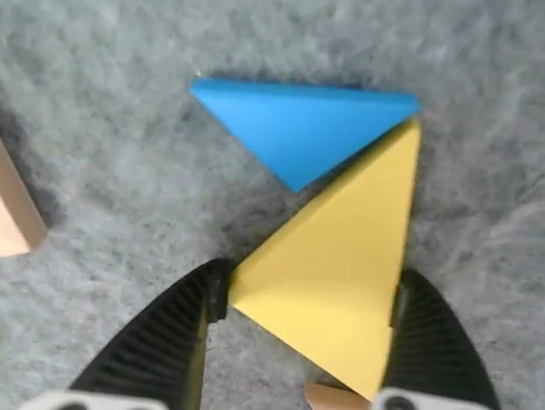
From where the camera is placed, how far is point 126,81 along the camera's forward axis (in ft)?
0.310

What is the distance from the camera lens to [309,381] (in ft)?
0.468

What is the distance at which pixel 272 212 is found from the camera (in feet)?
0.359

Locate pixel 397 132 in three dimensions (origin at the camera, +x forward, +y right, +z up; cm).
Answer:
(9.1, 2.8, 1.6)

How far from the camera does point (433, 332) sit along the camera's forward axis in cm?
9.3

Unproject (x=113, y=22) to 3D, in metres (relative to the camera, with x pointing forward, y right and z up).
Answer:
(0.088, -0.034, 0.039)

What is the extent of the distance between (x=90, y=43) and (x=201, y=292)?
0.207 feet

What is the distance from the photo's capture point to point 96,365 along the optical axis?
7.9 cm

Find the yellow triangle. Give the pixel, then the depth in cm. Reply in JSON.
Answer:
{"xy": [343, 272], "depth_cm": 10.9}

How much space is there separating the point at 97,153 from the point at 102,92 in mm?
16

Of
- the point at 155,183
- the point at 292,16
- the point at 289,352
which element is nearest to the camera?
the point at 292,16

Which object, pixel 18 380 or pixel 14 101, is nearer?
pixel 14 101

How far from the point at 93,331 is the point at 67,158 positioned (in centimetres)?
6.2

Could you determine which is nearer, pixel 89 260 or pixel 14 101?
pixel 14 101

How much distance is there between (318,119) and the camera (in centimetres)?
8.9

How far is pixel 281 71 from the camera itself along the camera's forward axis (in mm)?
91

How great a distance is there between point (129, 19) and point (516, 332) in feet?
0.455

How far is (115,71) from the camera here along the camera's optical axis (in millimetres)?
94
